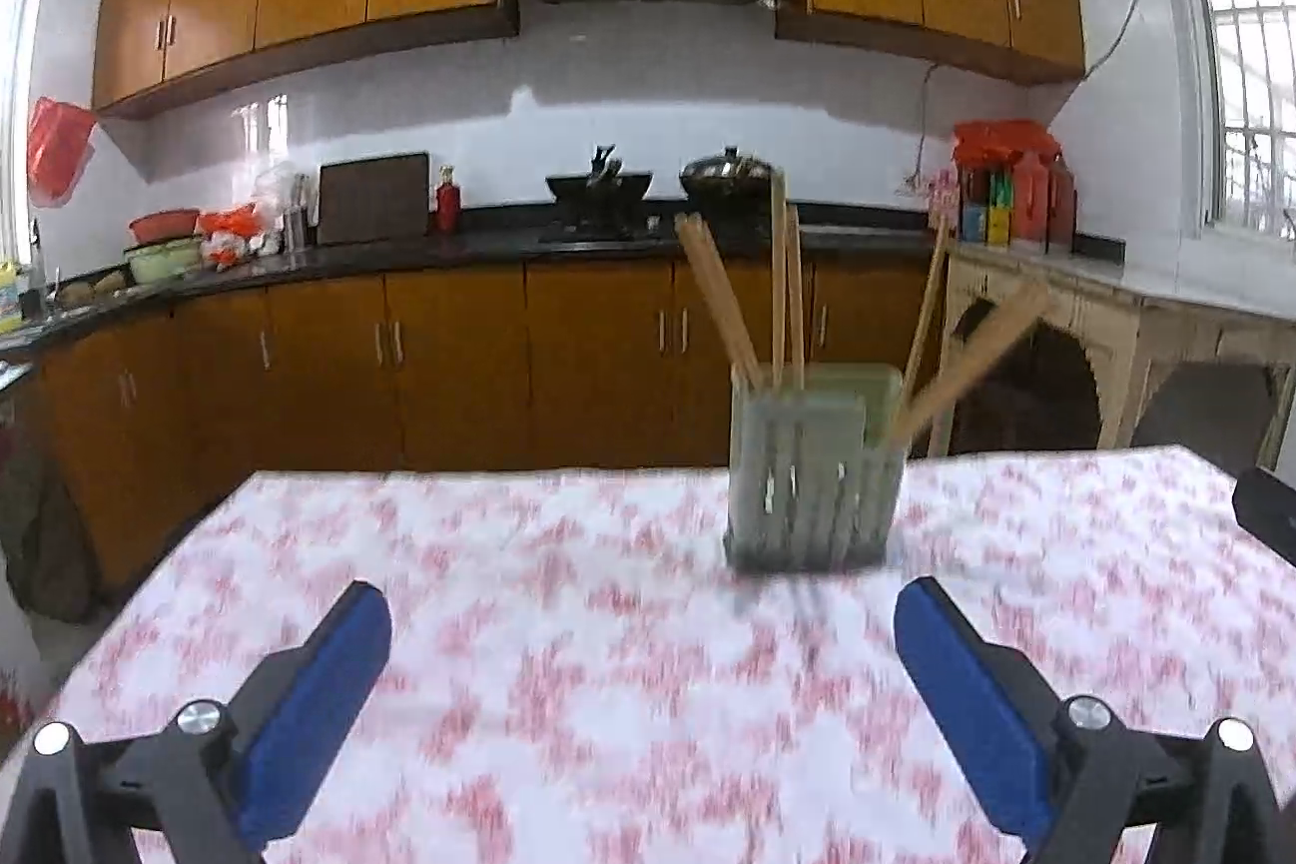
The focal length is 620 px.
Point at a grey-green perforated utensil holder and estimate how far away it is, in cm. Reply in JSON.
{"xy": [816, 475], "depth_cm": 42.0}
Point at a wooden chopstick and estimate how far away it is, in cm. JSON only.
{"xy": [1015, 318], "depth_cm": 34.4}
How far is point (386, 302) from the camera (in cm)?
151.1
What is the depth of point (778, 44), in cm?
184.2
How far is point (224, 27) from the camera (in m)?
1.334
